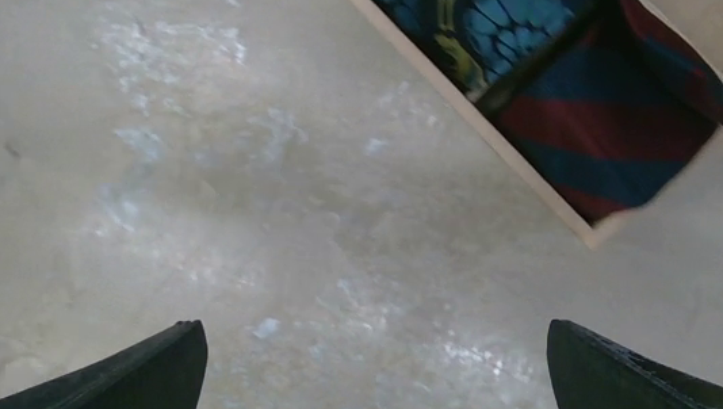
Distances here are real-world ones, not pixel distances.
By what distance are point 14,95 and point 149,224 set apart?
4.50 inches

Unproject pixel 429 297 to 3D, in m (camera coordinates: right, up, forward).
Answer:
(0.036, -0.048, 0.307)

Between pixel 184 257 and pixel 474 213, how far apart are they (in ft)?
0.541

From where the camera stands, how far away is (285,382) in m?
0.334

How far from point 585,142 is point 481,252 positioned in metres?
0.102

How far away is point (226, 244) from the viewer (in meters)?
0.331

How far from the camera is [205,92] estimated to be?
0.321 m

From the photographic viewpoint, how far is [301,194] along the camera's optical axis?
1.037 ft

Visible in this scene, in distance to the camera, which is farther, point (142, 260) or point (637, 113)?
point (142, 260)

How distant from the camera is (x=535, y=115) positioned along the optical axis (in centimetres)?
21.7

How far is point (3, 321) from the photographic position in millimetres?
375

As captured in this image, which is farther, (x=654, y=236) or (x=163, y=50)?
(x=163, y=50)

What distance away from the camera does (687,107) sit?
197 millimetres

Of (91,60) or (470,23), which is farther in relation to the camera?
(91,60)

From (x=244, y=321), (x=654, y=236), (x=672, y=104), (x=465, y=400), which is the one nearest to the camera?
(x=672, y=104)

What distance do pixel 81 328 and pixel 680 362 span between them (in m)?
0.333

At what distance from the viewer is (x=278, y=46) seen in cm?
30.8

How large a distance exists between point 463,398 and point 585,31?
19.7cm

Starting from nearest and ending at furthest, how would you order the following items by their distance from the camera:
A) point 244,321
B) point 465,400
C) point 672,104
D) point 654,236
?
point 672,104 → point 654,236 → point 465,400 → point 244,321

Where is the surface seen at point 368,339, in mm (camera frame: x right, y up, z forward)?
(4, -72, 318)

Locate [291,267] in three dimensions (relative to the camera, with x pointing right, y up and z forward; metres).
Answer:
(-0.038, -0.034, 0.323)

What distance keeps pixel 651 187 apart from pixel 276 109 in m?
0.189

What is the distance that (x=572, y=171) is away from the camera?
0.220 m
